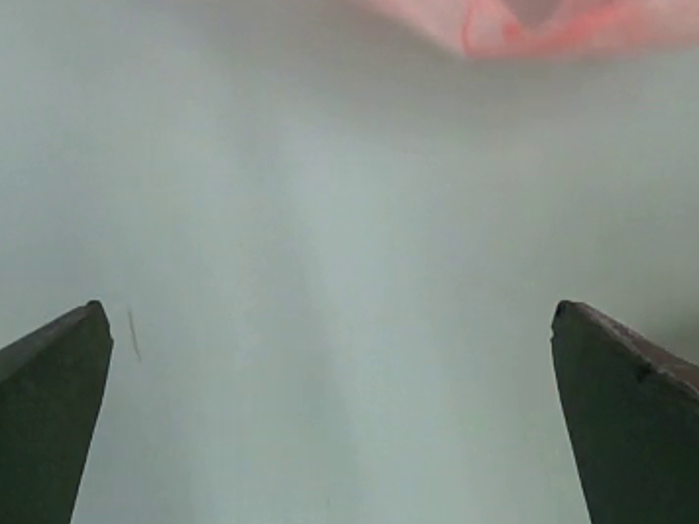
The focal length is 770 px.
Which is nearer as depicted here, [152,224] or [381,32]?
[152,224]

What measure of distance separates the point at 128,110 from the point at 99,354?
28.6cm

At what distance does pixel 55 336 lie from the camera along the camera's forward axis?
12.5cm

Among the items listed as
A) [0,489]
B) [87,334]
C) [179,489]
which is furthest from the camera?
[179,489]

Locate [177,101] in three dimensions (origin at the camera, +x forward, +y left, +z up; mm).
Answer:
(409, 93, 87)

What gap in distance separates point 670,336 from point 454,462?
0.136 meters

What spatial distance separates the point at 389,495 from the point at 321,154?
0.178 m

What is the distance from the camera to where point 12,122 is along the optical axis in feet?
1.297

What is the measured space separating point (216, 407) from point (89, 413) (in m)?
0.241

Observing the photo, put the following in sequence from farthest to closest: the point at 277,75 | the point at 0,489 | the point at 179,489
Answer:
the point at 277,75, the point at 179,489, the point at 0,489

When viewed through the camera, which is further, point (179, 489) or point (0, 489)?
point (179, 489)

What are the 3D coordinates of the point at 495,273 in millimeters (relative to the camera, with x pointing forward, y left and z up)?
(408, -77, -6)

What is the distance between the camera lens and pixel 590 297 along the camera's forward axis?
0.412 meters

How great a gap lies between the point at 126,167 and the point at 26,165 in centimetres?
5.1

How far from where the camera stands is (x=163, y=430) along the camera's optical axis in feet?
1.208

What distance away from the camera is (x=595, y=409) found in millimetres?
128

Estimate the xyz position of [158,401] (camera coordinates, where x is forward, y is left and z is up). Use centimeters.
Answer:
(37.1, 9.2, -6.7)

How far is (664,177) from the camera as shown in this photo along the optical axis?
0.434 metres

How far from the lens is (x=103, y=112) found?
1.321ft

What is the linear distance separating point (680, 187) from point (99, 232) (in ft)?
1.047

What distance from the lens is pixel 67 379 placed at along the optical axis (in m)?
0.128

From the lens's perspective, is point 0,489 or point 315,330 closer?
point 0,489

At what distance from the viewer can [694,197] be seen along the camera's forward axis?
0.434 m
